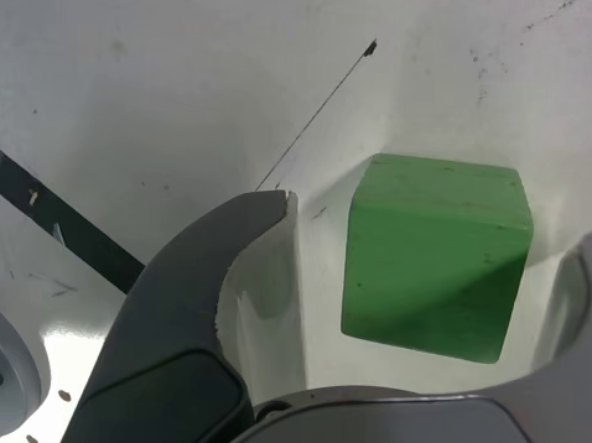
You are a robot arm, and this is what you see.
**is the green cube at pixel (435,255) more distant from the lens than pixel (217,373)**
yes

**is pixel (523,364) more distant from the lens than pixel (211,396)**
yes

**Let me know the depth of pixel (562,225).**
14.1 cm

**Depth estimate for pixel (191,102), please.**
15.9 cm

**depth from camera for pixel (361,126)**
14.6 cm

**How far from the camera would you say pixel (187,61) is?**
15.3 cm

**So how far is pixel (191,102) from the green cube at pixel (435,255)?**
9.5 cm

